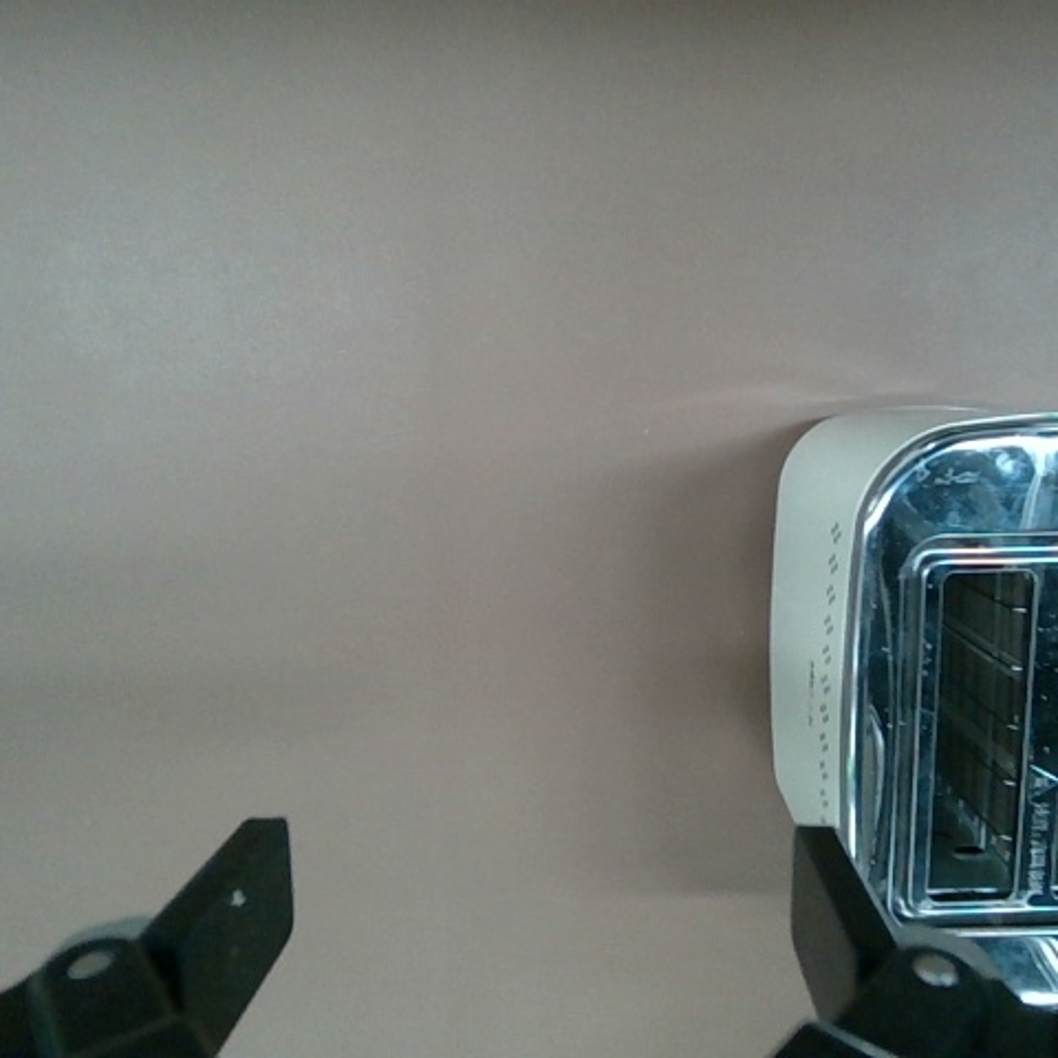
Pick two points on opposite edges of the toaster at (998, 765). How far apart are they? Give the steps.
Actual size: about 21.9 cm
Opposite edges: (990, 957), (1014, 418)
Size in the image = sqrt((1014 - 990)^2 + (957 - 418)^2) = 540 px
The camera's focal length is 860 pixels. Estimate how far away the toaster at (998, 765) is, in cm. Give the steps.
Depth = focal length * actual size / size in the image = 860 * 21.9 / 540 = 34.9 cm
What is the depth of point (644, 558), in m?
0.504
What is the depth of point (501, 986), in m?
0.550
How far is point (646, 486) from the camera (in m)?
0.496
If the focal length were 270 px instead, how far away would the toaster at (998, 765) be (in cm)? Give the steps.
Depth = focal length * actual size / size in the image = 270 * 21.9 / 540 = 10.9 cm
